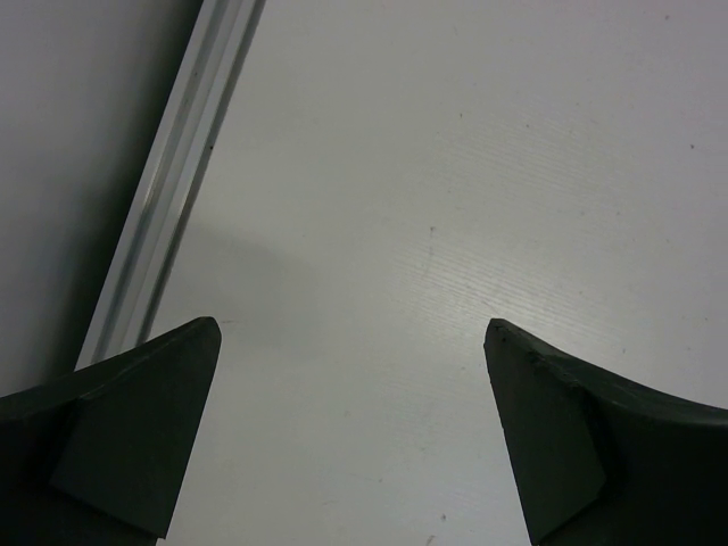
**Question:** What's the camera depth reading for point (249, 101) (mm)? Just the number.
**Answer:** 337

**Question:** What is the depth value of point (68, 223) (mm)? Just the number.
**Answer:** 328

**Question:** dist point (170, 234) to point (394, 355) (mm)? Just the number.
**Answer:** 196

